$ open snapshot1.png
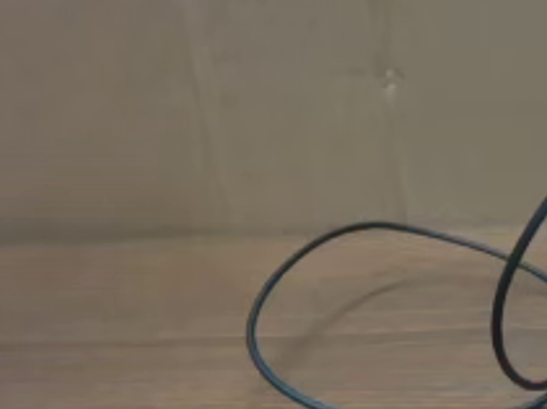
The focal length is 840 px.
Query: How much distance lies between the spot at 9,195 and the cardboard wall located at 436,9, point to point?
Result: 40.6 centimeters
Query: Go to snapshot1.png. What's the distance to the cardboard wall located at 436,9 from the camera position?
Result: 57.3 centimeters
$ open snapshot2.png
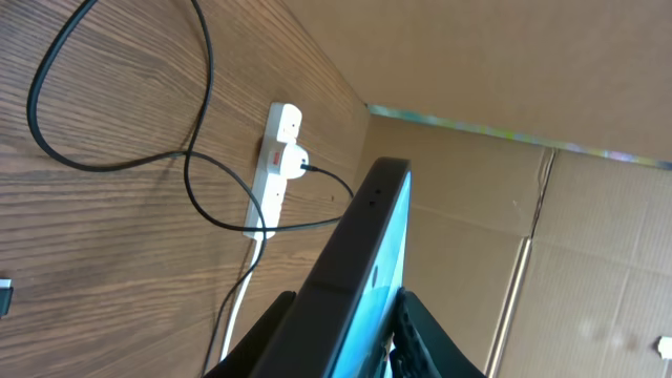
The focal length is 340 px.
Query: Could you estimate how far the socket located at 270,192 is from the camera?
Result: 50.4 centimeters
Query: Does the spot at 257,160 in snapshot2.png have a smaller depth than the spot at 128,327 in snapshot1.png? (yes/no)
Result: Yes
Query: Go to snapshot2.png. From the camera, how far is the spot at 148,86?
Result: 31.5 centimeters
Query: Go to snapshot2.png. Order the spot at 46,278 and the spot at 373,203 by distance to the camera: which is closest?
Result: The spot at 373,203
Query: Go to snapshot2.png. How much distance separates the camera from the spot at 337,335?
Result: 5.7 centimeters
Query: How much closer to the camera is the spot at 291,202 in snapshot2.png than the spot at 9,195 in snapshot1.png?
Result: 15.4 centimeters
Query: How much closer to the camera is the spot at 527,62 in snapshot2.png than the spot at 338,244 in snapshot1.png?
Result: 19.2 centimeters
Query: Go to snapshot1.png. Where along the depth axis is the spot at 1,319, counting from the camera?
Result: 63.8 centimeters
